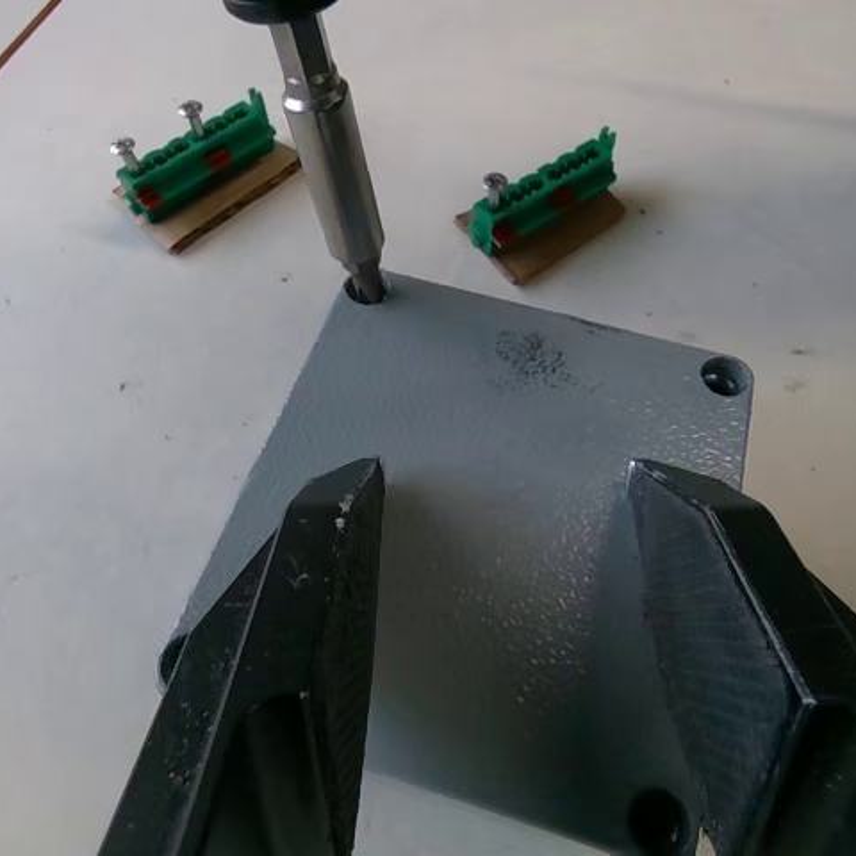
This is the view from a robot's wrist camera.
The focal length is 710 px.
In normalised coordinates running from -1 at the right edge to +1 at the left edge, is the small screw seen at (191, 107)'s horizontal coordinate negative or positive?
positive
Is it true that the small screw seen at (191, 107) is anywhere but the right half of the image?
yes
